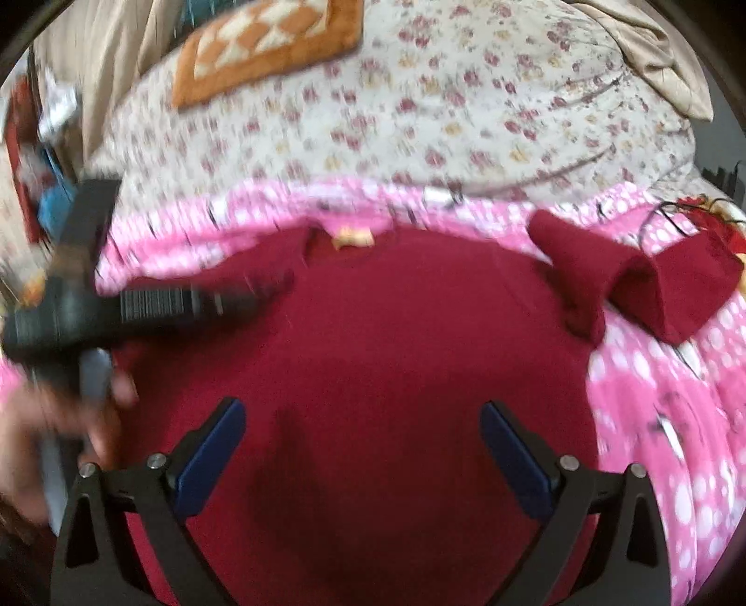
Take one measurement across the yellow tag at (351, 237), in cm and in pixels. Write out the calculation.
Physical size ~ 4.8 cm
Opposite edges: (332, 239), (373, 235)
Apparent size = sqrt((373 - 332)**2 + (239 - 235)**2) = 41 px
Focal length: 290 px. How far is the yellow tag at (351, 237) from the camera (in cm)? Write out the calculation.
Depth = focal length * physical size / apparent size = 290 * 4.8 / 41 = 34.0 cm
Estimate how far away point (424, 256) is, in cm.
25.9
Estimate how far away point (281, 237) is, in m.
0.318
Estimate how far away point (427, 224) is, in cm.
32.8
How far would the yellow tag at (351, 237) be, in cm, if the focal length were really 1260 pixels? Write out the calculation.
Depth = focal length * physical size / apparent size = 1260 * 4.8 / 41 = 147.5 cm
